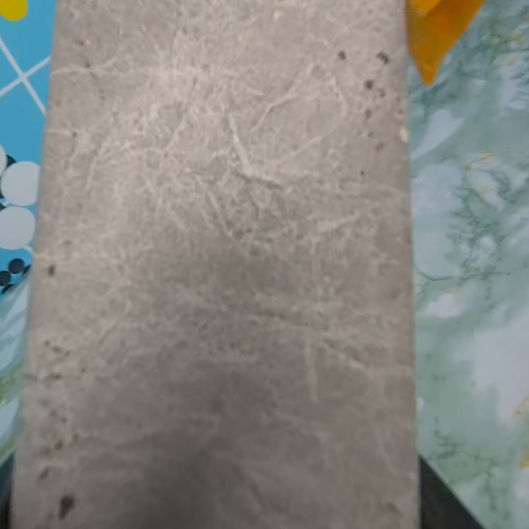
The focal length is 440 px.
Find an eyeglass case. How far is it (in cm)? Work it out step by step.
Pixel: (223, 170)
Opposite edges: (39, 222), (411, 222)
Apparent size = 411 - 39 = 372 px
Real size ≈ 6.3 cm
Depth = focal length × real size / apparent size = 440 × 6.3 / 372 = 7.5 cm
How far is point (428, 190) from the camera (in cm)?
38.3
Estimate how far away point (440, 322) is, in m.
0.310
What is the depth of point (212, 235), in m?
0.075
